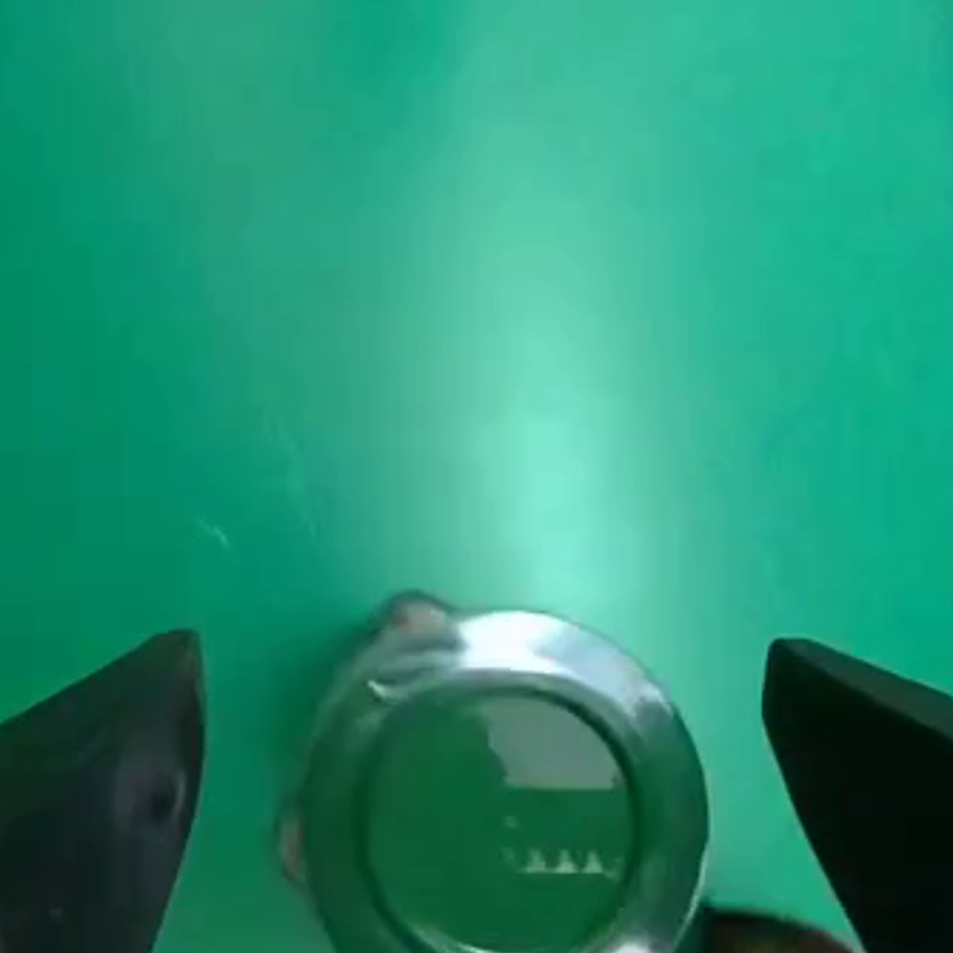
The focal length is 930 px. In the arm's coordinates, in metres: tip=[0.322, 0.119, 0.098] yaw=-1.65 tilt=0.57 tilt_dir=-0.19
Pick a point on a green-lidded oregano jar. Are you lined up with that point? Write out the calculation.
Green-lidded oregano jar: at (500, 808)
Spot straight below the gripper: (500, 668)
Error right in the picture ~ -0.002 m
Error up in the picture ~ -0.014 m
Picture right, in the arm's axes = (cos(yaw), sin(yaw)) = (cos(-1.65), sin(-1.65)) = (-0.079, -0.997)
Picture up, in the arm's axes = (-sin(yaw), cos(yaw)) = (0.997, -0.079)
Move = error right * picture right + error up * picture up = -0.002 * (-0.079, -0.997) + (-0.014) * (0.997, -0.079) = (-0.014, 0.003) m
New position = tip + move = (0.322, 0.119) + (-0.014, 0.003) = (0.308, 0.122) m
Distance to move = sqrt((-0.014)**2 + 0.003**2) = 0.014 m
Lined up (within 0.02 m)? 0.014 < 0.02, so yes
